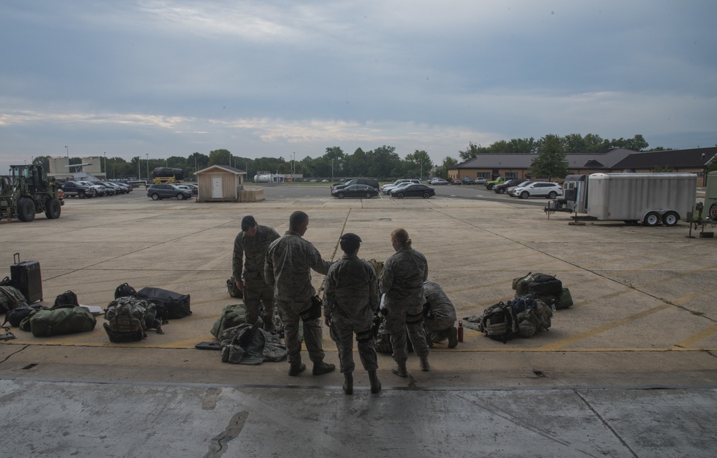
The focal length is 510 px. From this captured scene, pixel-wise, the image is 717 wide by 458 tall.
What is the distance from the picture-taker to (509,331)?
6.95 meters

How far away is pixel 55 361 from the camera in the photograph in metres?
6.19

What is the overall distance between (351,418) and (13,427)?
299cm

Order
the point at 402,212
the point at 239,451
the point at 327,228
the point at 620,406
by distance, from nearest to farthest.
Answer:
the point at 239,451, the point at 620,406, the point at 327,228, the point at 402,212

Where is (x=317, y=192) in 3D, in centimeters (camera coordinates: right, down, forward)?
(-495, -451, 6231)

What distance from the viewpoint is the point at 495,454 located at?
4109mm

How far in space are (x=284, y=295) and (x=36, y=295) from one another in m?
5.79

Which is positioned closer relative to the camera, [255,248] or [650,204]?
[255,248]

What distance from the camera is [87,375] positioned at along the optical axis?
18.9 ft

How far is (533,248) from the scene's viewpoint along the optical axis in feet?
50.1

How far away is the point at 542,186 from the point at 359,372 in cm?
4524

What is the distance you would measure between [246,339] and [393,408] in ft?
7.76

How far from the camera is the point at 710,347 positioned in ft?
22.0

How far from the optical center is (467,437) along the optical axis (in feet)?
14.3

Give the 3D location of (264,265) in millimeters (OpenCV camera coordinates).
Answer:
(-1140, 441, 6207)

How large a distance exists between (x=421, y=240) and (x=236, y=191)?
28.6m

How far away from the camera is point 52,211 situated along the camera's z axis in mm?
26422

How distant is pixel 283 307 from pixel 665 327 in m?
5.73

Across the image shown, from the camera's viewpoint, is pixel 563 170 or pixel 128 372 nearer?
pixel 128 372

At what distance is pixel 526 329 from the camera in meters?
7.02

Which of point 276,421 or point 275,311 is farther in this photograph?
point 275,311

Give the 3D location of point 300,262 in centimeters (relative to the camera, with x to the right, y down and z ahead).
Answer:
(-63, 36, 555)

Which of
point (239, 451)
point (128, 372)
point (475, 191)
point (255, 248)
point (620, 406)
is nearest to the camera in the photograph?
point (239, 451)
